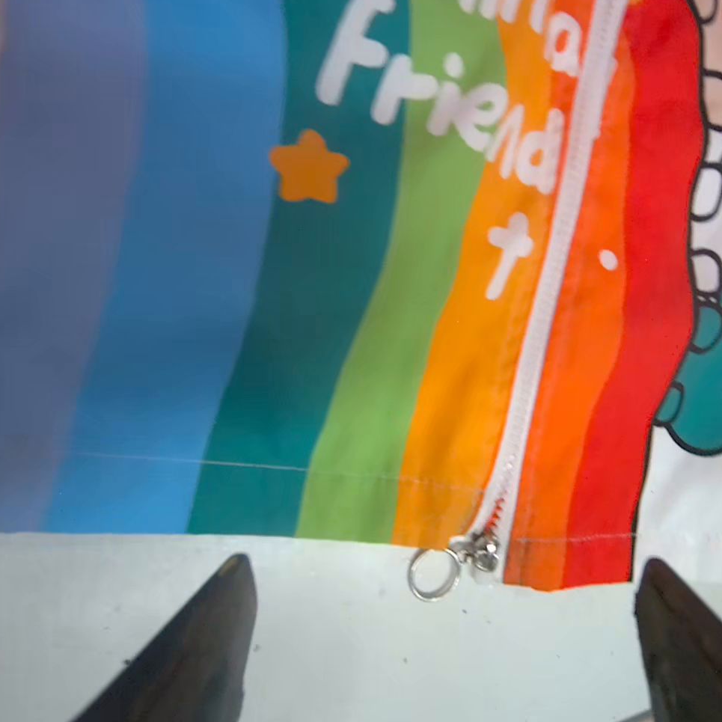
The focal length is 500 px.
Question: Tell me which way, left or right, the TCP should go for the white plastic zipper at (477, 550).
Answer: To center on the white plastic zipper at (477, 550), the arm must translate right.

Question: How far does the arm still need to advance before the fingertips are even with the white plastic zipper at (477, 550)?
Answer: Ignoring sideways offset, the white plastic zipper at (477, 550) is ahead of the fingertips along the approach axis by 7.4 cm.

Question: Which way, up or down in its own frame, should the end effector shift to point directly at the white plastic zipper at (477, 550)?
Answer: In the tool frame, the vertical direction toward the white plastic zipper at (477, 550) is down.

